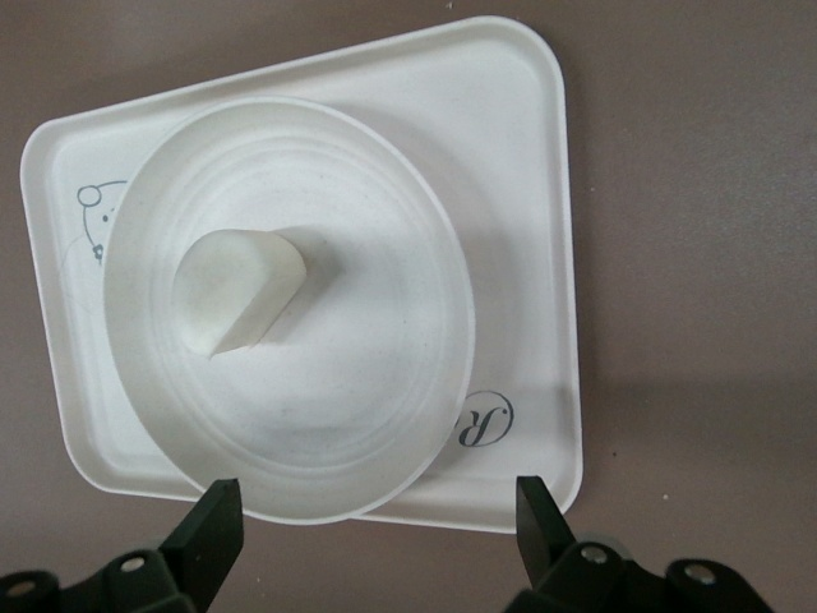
left or right the plate at 327,415 ... left
axial distance tip to the plate at 327,415 (centimeters) ... 8.8
